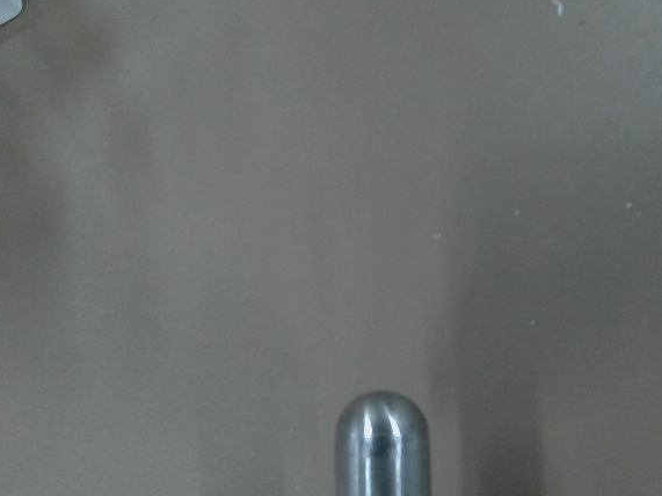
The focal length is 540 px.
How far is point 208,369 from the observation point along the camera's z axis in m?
0.21

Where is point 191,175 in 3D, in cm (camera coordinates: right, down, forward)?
(-5.8, -3.0, 22.6)

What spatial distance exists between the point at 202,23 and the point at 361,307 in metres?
0.14

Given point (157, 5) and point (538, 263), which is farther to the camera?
point (157, 5)

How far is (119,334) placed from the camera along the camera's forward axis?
220mm

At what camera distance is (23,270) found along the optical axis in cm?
22.8

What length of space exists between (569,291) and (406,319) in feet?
0.21

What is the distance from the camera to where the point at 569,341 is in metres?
0.20

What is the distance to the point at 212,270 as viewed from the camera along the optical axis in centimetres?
22.0

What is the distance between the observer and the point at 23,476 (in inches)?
8.55

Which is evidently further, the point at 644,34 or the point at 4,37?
the point at 4,37

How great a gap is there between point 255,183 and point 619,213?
0.14 meters

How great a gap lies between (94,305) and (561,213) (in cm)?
19.1

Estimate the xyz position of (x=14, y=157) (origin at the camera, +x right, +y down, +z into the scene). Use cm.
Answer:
(-13.5, -3.9, 23.4)

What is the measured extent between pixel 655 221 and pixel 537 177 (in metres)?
0.05

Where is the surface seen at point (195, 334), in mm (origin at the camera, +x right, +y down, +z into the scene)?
(-54, 35, 217)

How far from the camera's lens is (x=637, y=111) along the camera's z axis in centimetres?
21.1

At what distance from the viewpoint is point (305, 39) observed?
0.748 ft

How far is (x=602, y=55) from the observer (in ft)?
0.71

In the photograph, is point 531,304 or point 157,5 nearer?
point 531,304

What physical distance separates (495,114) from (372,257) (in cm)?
7.6
